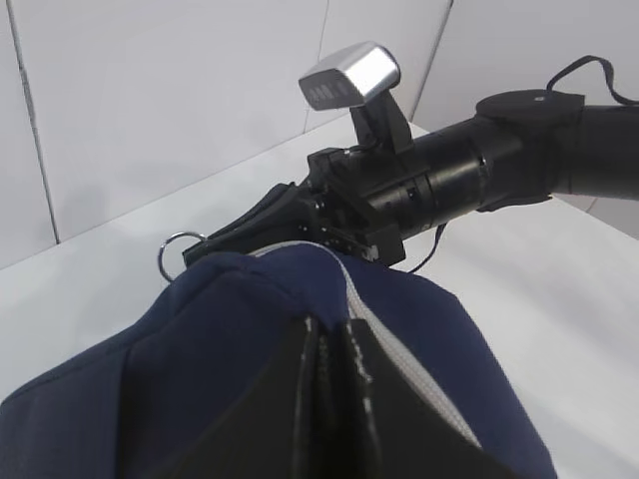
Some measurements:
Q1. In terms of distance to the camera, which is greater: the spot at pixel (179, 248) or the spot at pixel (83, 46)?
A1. The spot at pixel (179, 248)

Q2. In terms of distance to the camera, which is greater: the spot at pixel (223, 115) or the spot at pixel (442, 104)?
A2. The spot at pixel (442, 104)

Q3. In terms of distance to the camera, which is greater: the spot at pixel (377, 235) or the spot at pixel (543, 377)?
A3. The spot at pixel (543, 377)

